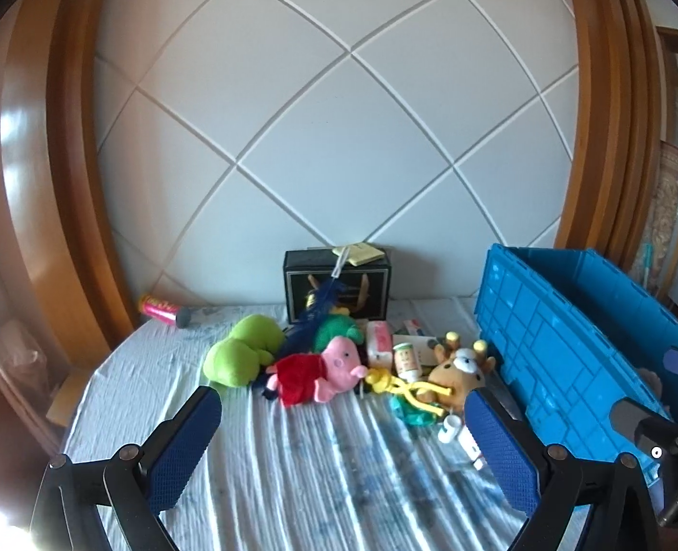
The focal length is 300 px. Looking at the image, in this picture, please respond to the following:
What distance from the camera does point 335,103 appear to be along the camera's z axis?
0.676 m

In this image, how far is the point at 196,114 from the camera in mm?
646

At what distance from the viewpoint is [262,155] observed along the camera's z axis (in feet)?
2.383

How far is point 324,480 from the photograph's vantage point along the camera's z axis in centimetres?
43.0

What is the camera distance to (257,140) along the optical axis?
27.74 inches

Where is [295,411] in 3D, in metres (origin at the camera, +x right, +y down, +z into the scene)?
(-0.093, 0.284, 0.569)

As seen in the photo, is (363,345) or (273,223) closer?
(363,345)

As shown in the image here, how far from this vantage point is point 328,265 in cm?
75.7

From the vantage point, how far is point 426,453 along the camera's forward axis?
1.557ft

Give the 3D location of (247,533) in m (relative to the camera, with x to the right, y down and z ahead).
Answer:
(-0.156, 0.415, 0.327)

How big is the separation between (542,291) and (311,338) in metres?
0.506

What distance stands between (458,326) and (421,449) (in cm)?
43.6

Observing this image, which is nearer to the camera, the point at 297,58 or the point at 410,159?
the point at 297,58

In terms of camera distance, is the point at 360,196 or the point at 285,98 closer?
the point at 285,98

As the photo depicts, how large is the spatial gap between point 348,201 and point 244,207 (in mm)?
292

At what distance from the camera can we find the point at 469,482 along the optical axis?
0.406 meters

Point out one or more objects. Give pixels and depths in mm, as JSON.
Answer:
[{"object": "pink pig plush", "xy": [320, 373], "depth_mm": 573}, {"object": "blue crate", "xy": [560, 353], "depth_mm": 379}, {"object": "brown giraffe plush", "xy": [459, 373], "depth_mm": 518}, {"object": "green plush", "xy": [238, 353], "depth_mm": 587}, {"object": "pink tube", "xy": [159, 307], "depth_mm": 794}]

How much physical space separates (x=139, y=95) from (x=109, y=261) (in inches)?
19.85
